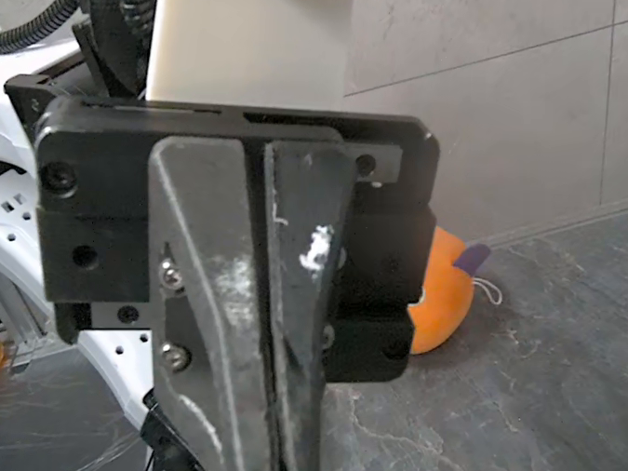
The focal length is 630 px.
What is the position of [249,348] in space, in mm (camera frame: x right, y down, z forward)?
(-11, 18, 107)

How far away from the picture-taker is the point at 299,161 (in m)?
0.136

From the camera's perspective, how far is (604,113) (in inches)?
29.71

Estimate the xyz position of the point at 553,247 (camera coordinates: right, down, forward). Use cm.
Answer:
(26.5, 1.3, 69.9)

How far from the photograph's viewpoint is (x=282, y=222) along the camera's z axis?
0.409 feet

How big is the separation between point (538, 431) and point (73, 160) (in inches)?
18.96

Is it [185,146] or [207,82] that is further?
[207,82]

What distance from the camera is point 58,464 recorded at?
1.952ft

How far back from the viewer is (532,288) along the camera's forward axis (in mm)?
657

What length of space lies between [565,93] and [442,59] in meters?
0.159

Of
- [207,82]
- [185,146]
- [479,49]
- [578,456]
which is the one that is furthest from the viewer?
[479,49]

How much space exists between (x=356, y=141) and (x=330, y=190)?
37 mm

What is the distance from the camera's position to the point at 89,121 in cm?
13.7

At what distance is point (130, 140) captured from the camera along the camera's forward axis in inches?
5.40

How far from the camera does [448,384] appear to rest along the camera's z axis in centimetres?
57.9

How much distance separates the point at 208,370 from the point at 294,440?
0.051 metres

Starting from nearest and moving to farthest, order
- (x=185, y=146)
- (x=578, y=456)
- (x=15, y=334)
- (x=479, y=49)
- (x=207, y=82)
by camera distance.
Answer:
(x=185, y=146) < (x=207, y=82) < (x=578, y=456) < (x=479, y=49) < (x=15, y=334)

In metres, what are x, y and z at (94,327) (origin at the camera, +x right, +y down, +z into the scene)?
(-0.063, 0.025, 0.177)

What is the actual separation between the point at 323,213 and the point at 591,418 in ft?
1.565

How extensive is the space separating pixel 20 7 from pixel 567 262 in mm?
605

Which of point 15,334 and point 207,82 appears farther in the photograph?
point 15,334

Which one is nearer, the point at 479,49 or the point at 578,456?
the point at 578,456

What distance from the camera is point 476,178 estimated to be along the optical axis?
0.775m
